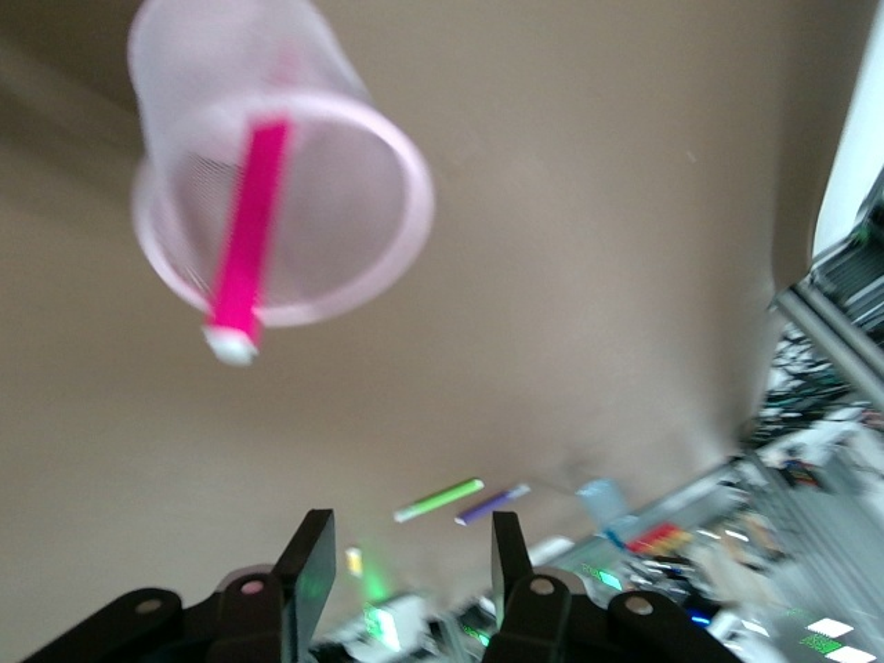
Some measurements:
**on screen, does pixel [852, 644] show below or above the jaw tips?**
Below

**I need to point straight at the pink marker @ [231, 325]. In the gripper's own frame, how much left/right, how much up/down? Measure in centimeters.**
Left by 6.2 centimeters and up by 6.5 centimeters

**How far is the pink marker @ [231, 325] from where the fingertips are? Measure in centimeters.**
About 9.2 centimeters

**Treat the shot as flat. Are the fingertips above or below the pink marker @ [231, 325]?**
Below

